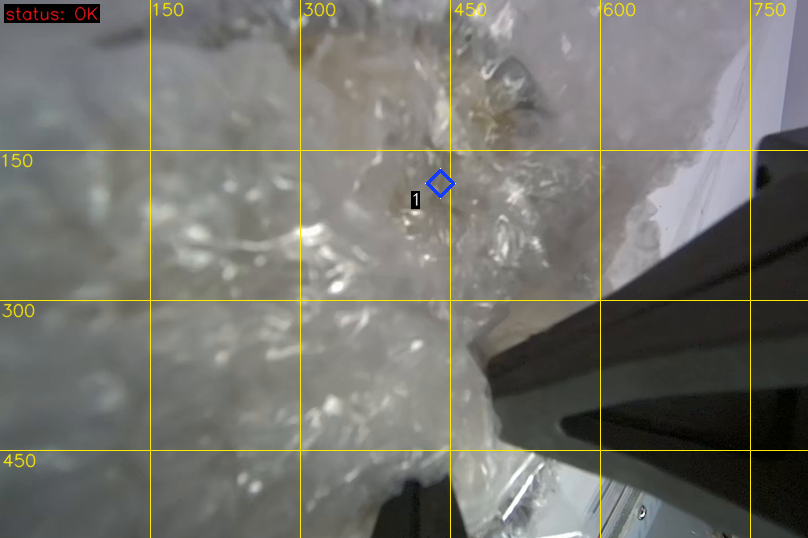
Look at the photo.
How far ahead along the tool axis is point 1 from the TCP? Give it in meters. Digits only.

0.020

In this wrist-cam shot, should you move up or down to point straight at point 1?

up

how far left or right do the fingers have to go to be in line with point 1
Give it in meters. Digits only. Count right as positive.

+0.003

